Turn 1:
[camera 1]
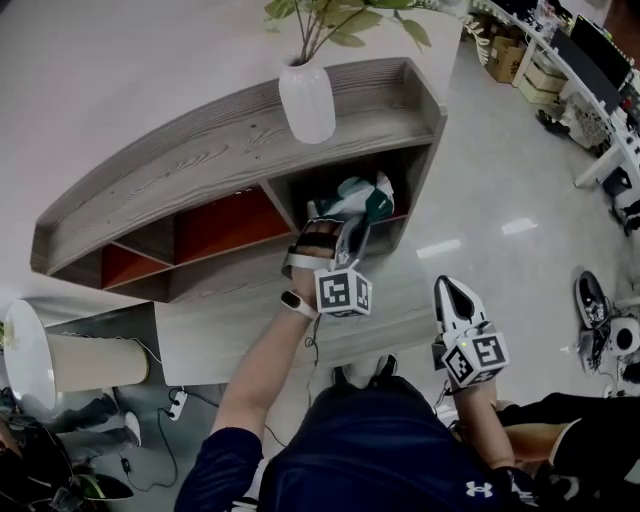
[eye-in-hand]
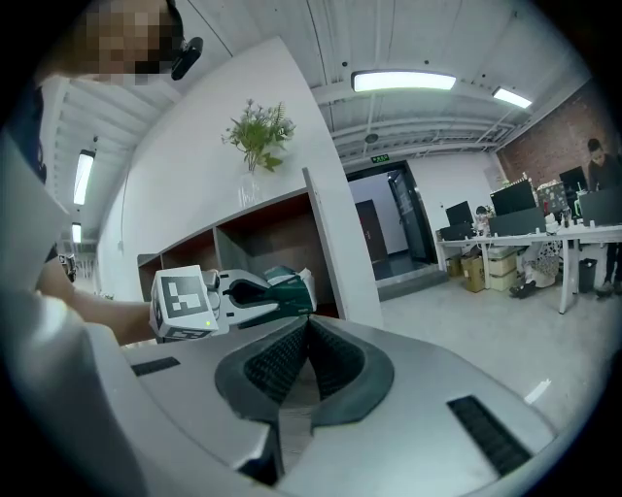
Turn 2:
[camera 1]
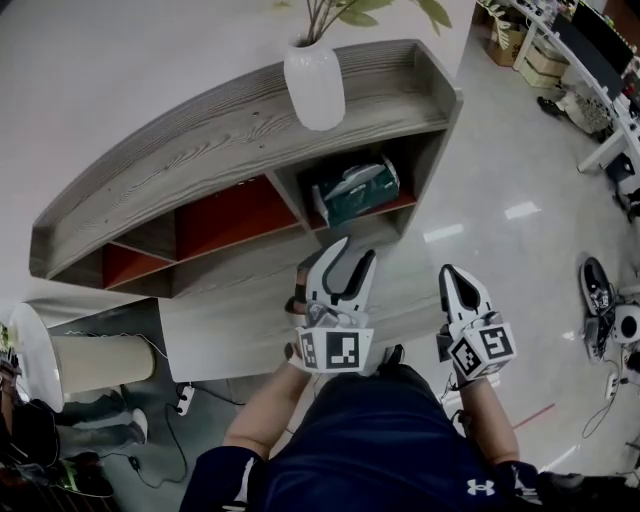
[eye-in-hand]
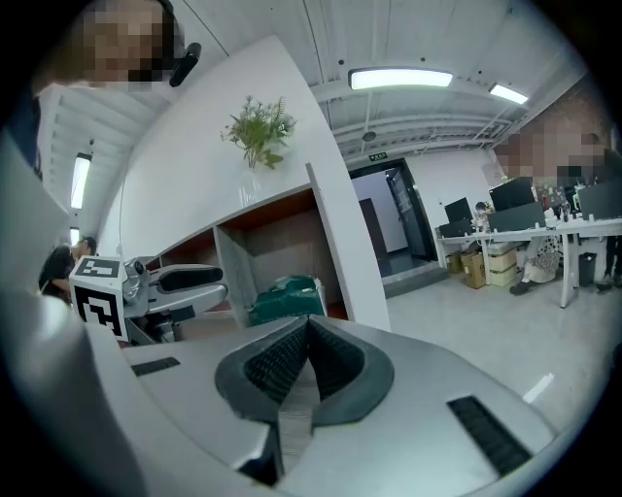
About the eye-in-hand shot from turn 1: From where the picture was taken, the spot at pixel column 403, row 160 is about 2.77 m away.
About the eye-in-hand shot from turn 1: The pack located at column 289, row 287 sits 0.26 m from the camera.
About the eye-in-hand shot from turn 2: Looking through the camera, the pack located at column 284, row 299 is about 0.28 m away.
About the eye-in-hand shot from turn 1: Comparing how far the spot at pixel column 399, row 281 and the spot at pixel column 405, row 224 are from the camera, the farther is the spot at pixel column 405, row 224.
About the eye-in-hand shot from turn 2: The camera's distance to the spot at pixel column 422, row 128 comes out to 1.96 m.
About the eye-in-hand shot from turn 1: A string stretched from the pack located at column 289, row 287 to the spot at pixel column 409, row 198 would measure 3.73 m.
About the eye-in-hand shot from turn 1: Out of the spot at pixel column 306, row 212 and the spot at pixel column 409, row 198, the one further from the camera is the spot at pixel column 409, row 198.
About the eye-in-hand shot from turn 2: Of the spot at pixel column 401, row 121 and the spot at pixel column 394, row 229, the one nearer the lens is the spot at pixel column 401, row 121.
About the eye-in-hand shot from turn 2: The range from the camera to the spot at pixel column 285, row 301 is 0.28 m.
